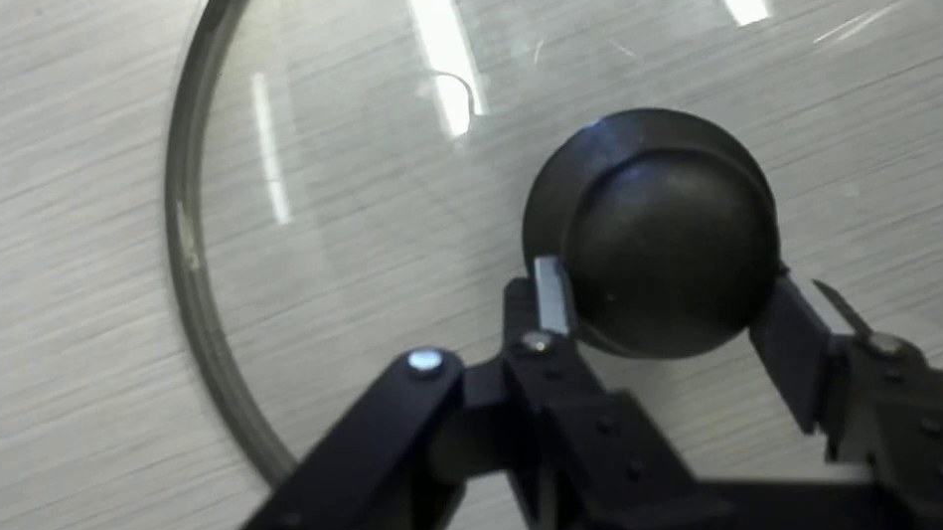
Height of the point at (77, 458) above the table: 0.0 centimetres
